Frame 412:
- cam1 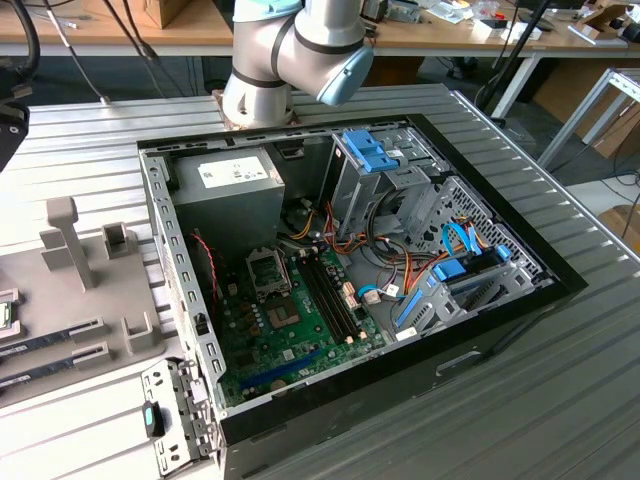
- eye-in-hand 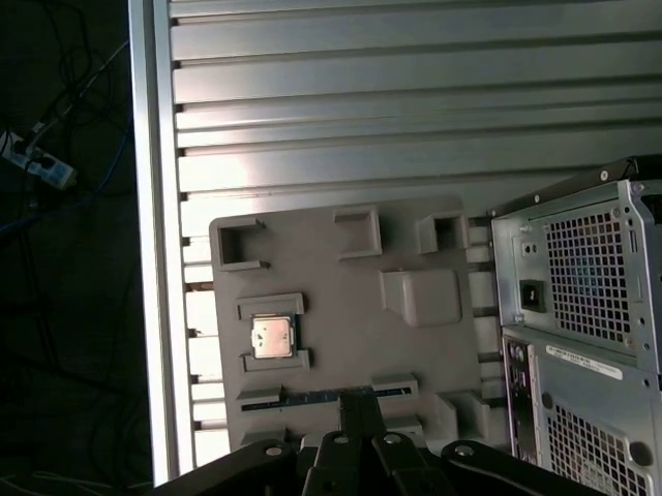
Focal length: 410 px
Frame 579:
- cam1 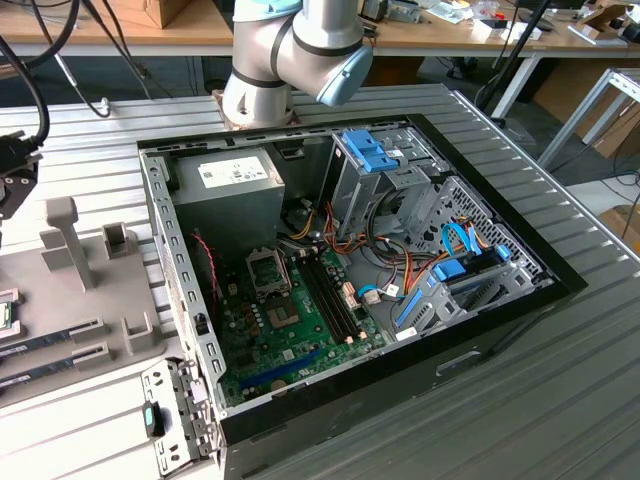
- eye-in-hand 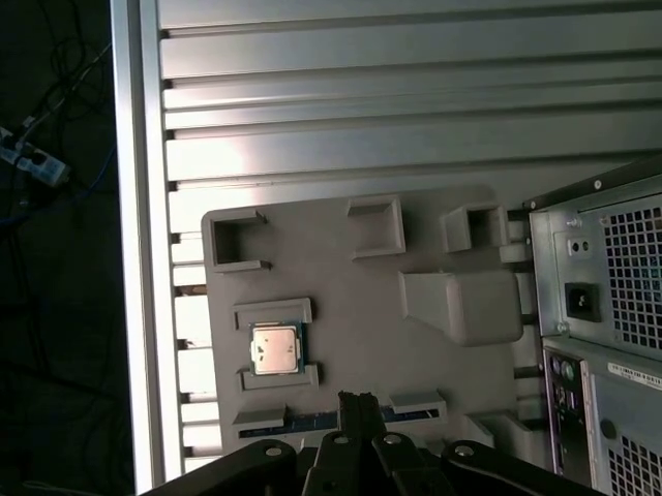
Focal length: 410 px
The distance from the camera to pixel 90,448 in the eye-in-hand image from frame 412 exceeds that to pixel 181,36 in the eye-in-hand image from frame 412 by 80 cm.
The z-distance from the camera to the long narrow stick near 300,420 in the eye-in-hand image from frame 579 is 29 cm.
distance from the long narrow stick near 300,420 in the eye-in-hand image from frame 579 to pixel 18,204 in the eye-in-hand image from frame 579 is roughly 120 cm
